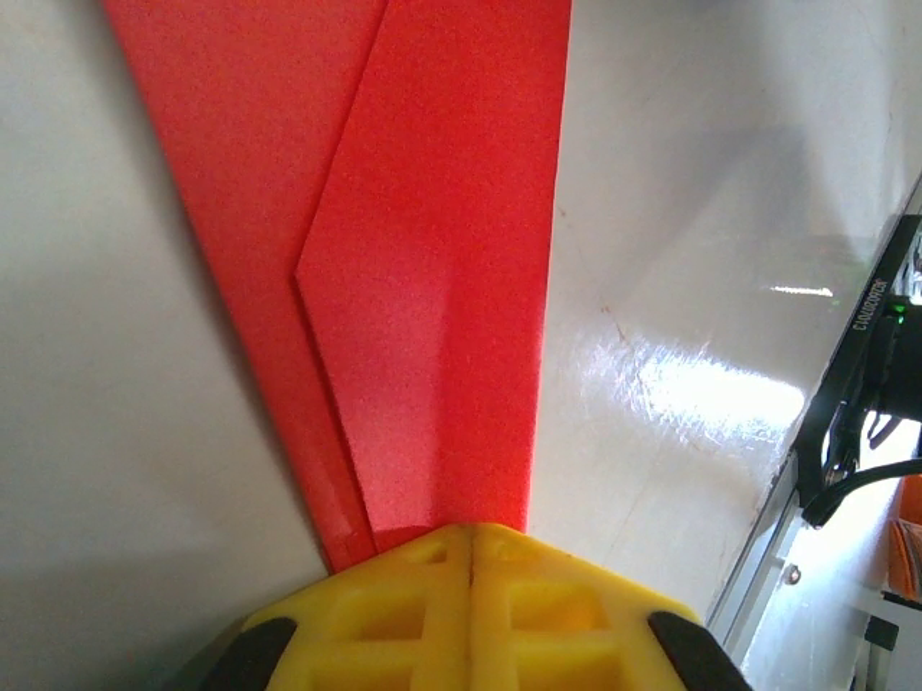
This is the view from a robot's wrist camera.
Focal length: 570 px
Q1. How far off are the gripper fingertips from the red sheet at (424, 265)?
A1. Estimated at 4.9 cm.

